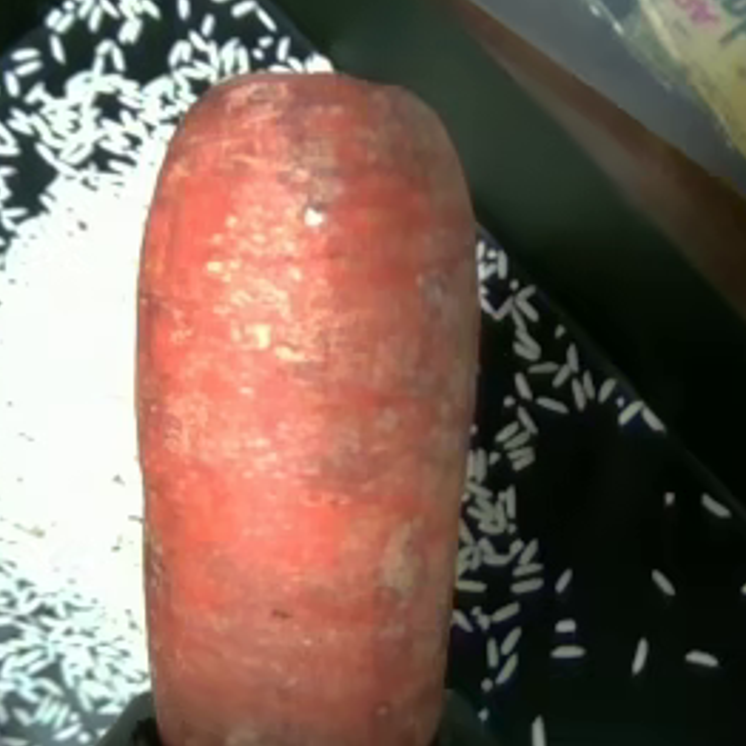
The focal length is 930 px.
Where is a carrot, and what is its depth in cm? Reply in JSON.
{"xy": [306, 289], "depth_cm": 6.3}
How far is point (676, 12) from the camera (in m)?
0.22
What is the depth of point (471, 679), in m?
0.20
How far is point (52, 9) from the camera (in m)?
0.23
